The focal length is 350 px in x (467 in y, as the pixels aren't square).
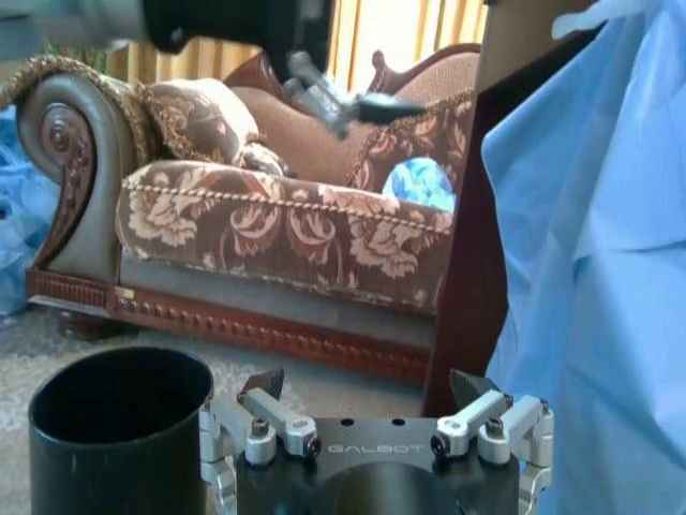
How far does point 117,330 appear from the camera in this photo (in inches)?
45.80

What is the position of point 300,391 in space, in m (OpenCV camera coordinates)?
(-0.140, 0.292, 1.070)

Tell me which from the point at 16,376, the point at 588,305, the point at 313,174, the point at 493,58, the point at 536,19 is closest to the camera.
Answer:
the point at 588,305

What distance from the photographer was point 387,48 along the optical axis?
228.8 centimetres

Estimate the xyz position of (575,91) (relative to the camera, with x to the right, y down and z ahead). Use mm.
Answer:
(195, -110, 294)

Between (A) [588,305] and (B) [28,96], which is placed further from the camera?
(B) [28,96]

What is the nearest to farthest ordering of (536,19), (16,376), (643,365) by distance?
(643,365) < (536,19) < (16,376)

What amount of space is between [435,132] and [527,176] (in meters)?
1.266

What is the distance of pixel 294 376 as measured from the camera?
112.8 cm

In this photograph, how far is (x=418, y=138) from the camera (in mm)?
1538

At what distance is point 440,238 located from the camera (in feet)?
3.119

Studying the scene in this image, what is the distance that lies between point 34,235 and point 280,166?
36.35 inches

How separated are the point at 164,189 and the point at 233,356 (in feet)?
1.481

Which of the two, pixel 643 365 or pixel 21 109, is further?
pixel 21 109

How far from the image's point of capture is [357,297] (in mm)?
954

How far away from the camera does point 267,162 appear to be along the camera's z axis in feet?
4.886

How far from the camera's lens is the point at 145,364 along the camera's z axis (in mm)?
597

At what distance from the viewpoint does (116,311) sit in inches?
41.22

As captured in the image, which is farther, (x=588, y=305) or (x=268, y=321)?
(x=268, y=321)

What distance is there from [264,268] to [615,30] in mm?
824

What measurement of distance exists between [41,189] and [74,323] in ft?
1.555

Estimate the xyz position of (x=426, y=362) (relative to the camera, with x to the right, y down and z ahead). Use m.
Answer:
(0.239, 0.219, 1.041)

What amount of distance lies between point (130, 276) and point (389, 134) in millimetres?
1081
